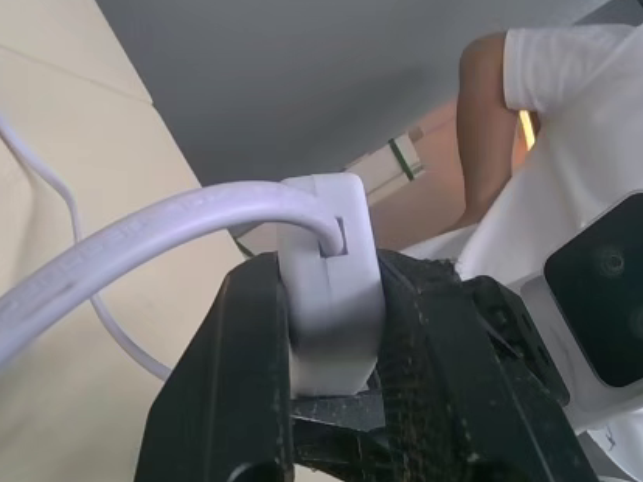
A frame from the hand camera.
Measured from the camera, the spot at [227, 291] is 7.9 cm away.
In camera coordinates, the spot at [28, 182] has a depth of 28.9 cm.
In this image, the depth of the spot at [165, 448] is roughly 6.2 cm.
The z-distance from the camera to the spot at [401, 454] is 7.8 cm.
